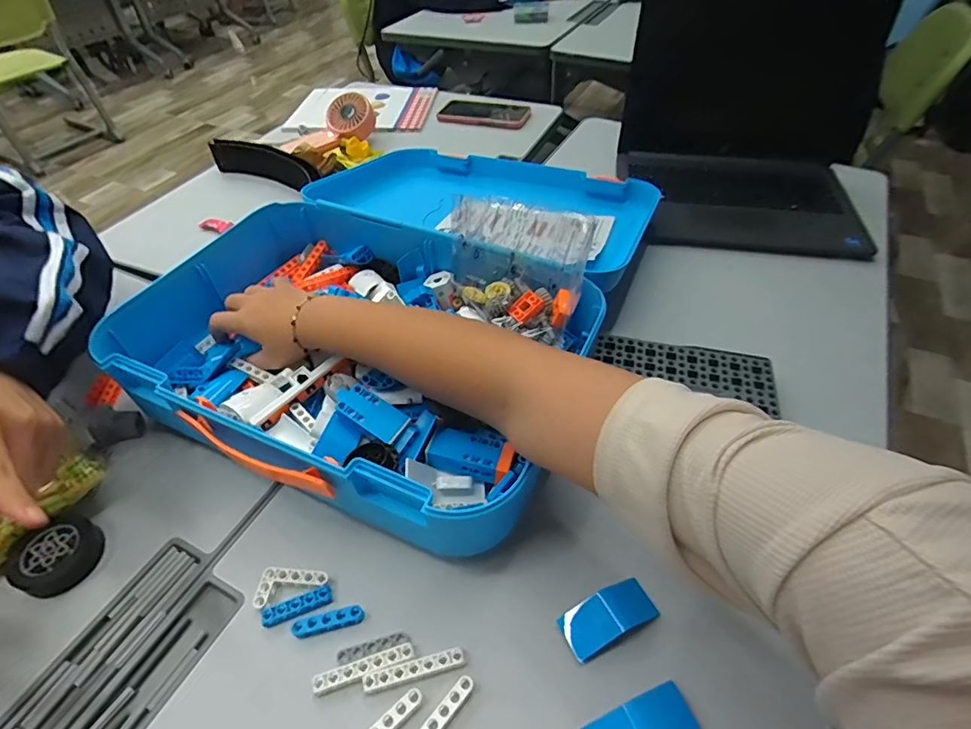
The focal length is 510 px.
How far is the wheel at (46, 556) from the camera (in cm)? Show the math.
Endpoints: (17, 589), (92, 522)
Real span ≈ 8.0 cm
Span in pixels = √((92 - 17)² + (589 - 522)²) = 101 px
Distance from the camera = focal length · real span / span in pixels = 510 · 8.0 / 101 = 40.4 cm
